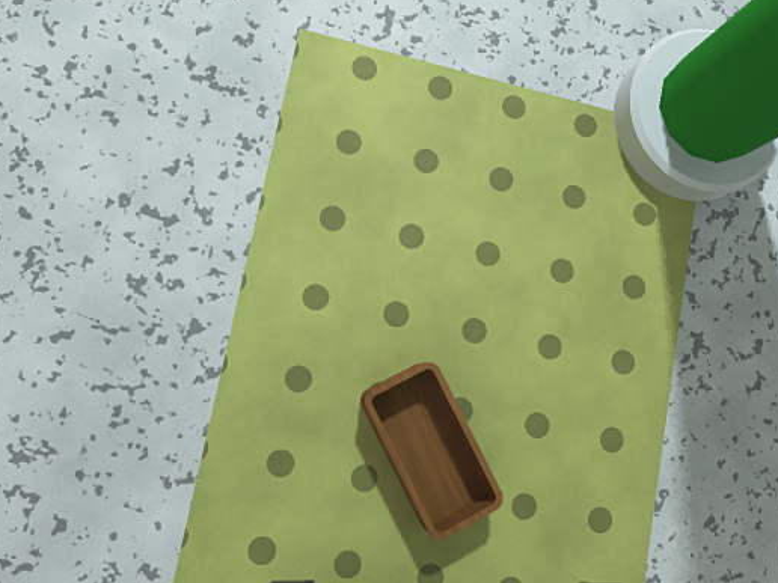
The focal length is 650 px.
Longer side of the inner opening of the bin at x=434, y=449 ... 0.069 metres
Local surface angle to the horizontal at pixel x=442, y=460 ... 0°
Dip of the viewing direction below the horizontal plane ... 79°
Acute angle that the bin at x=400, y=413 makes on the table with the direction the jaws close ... 62°
